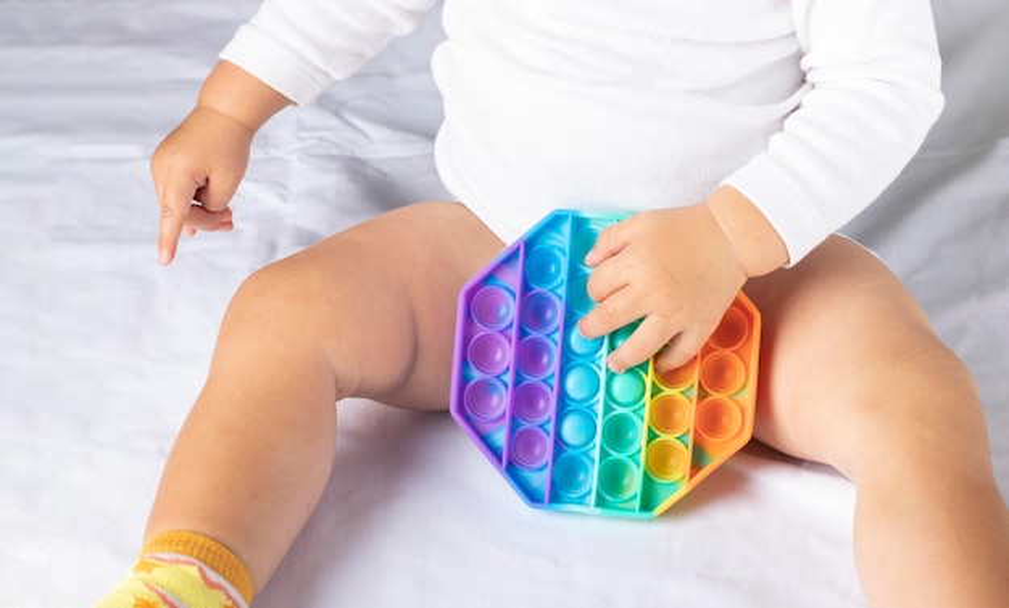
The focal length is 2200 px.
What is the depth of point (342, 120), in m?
1.12
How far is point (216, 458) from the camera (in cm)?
78.1
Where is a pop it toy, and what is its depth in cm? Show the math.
Pixel: (574, 386)
Opposite edges: (461, 302), (716, 466)
Span in pixels = sqrt((716 - 461)**2 + (466 - 302)**2) = 303 px
Actual span ~ 11.6 cm
Distance from the camera = focal length * actual span / span in pixels = 2200 * 11.6 / 303 = 84.2 cm
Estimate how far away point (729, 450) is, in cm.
83.1
